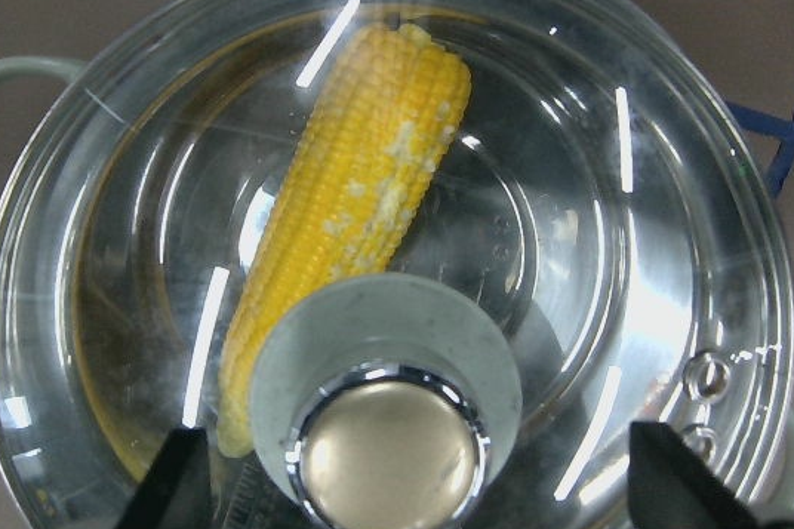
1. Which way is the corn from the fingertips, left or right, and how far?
left: 0.005 metres
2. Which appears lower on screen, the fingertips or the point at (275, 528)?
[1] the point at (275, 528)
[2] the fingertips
1
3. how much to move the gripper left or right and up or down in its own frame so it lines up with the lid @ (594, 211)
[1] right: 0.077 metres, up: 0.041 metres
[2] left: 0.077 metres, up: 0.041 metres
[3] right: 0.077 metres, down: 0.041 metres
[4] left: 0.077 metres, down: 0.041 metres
1
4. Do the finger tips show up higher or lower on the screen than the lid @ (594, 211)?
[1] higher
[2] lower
2
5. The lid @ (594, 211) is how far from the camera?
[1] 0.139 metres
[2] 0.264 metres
2
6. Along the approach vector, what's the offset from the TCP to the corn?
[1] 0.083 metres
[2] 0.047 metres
1
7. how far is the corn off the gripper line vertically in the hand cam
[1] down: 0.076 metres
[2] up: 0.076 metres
2
